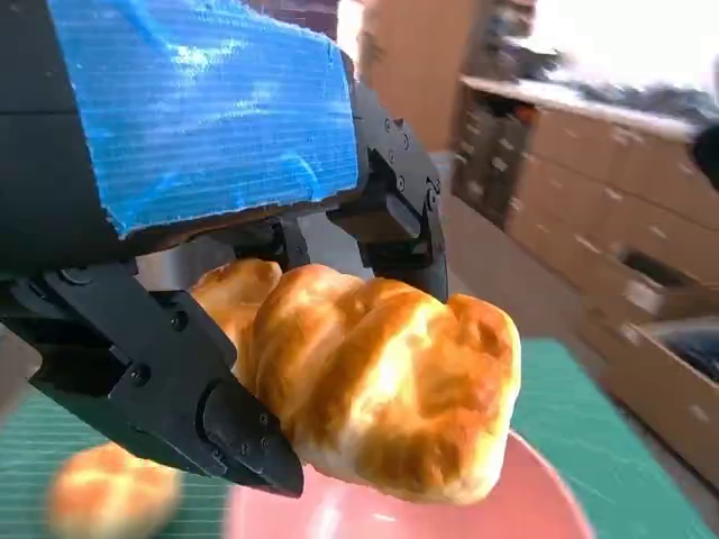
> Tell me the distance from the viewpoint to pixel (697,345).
That's 1490mm.
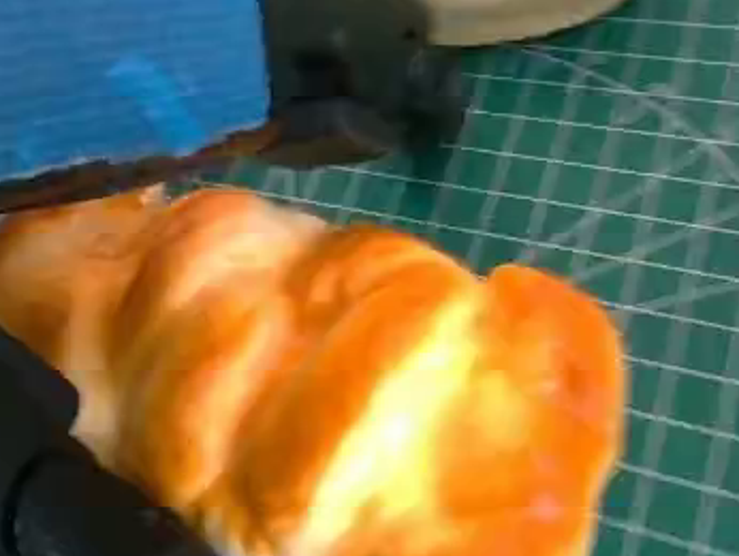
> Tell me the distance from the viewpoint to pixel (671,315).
That's 162mm.
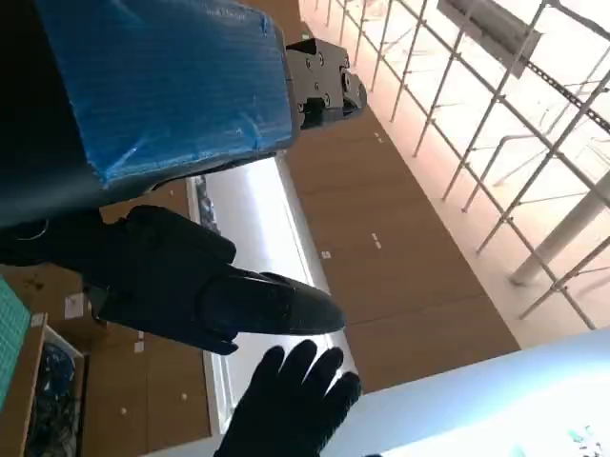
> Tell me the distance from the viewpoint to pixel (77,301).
That's 1688mm.
